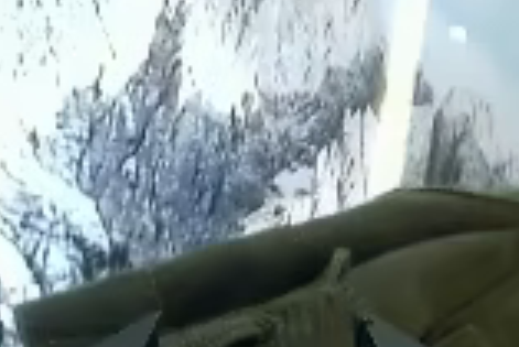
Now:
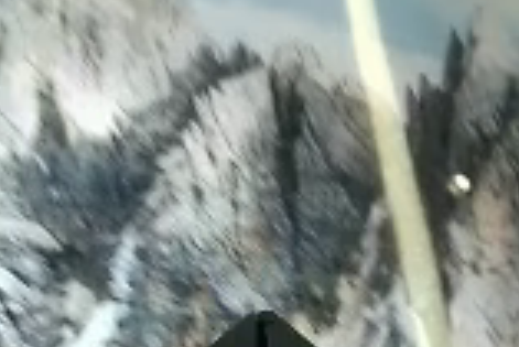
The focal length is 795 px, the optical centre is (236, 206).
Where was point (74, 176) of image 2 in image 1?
[164, 150]
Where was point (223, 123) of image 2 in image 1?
[367, 158]
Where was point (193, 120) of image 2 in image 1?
[336, 142]
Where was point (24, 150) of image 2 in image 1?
[112, 85]
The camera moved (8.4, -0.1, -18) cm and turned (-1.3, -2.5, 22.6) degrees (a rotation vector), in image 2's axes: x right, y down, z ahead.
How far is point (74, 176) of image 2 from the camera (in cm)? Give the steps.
In image 1: (164, 150)
Lens distortion: small
With the camera's turn undone = (164, 150) rotated by (1.3, 2.5, -22.6) degrees = (178, 158)
Disparity in x = 178 − 74 = 104 px
Pixels from centre = 178 − 236 = -58 px
Depth = (focal length × move right − pixels from centre × move ahead) / disparity = (795 × 8.4 − (-58) × (-18)) / 104 = (6678 − 1044) / 104 = 5634 / 104 = 54.2 cm
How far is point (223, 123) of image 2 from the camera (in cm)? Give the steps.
In image 1: (367, 158)
Lens distortion: small
With the camera's turn undone = (367, 158) rotated by (1.3, 2.5, -22.6) degrees = (370, 86)
Disparity in x = 370 − 223 = 147 px
Pixels from centre = 370 − 236 = 134 px
Depth = (focal length × move right − pixels from centre × move ahead) / disparity = (795 × 8.4 − 134 × (-18)) / 147 = (6678 − (-2412)) / 147 = 9090 / 147 = 61.8 cm
